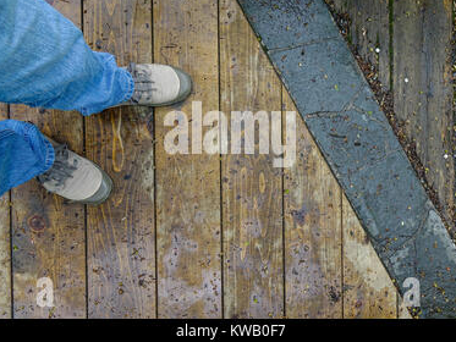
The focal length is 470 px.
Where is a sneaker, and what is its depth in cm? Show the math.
Pixel: (76, 177)
Edge pixels: (53, 165), (108, 196)
Size in pixels = sqrt((108 - 53)**2 + (196 - 165)**2) = 63 px
Actual size ~ 13.5 cm
Depth = focal length * actual size / size in pixels = 470 * 13.5 / 63 = 100.7 cm
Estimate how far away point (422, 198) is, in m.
1.094
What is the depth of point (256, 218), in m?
1.073
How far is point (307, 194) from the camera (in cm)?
108.0
